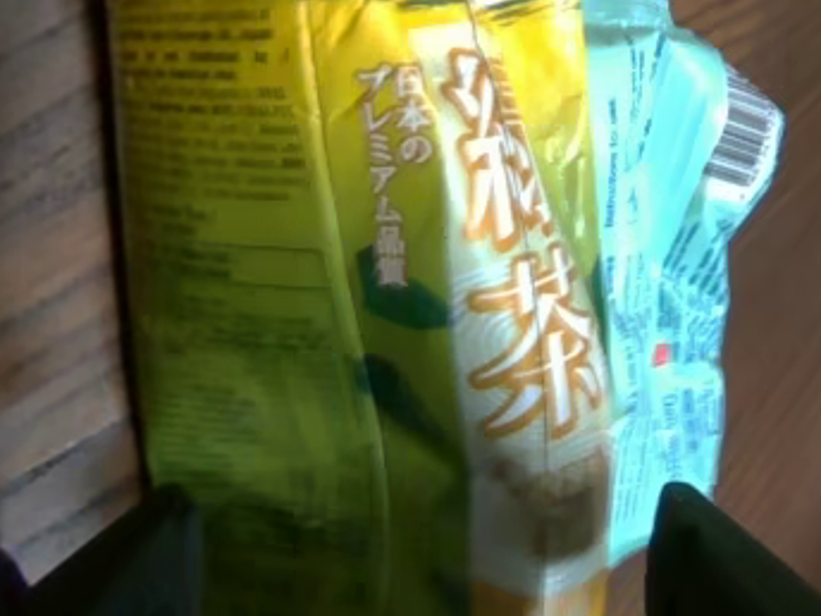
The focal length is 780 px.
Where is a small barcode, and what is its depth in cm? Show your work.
Position in the image: (745, 154)
Opposite edges: (736, 187), (758, 89)
Size in the image = √((758 − 736)² + (187 − 89)²) = 100 px
Physical size ≈ 1.9 cm
Distance from the camera = focal length × physical size / size in the image = 780 × 1.9 / 100 = 14.8 cm
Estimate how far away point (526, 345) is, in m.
0.09
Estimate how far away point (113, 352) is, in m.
0.12
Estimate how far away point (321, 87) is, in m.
0.08
